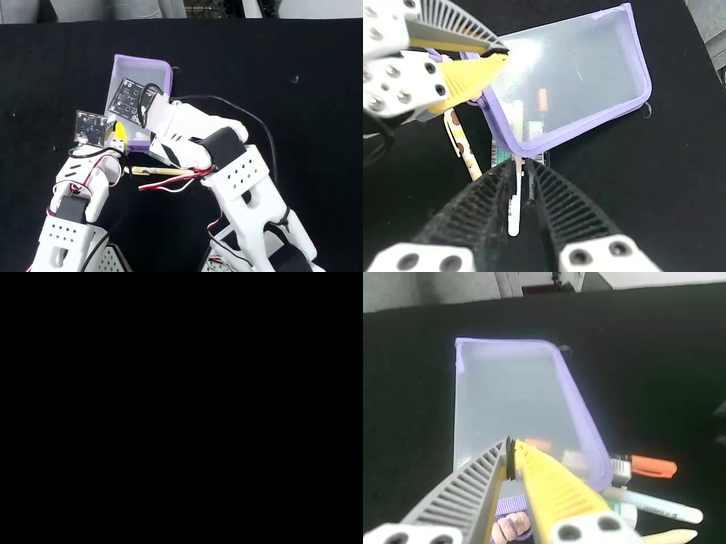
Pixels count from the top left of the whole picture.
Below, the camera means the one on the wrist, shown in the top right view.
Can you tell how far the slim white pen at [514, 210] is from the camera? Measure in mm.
Its depth is about 272 millimetres.
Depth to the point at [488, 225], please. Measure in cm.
8.9 centimetres, roughly.
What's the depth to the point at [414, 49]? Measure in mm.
Looks like 261 millimetres.
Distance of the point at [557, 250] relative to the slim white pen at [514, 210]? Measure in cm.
Roughly 20.0 centimetres.
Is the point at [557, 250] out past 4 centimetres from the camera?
yes
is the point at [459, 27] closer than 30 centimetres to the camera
yes
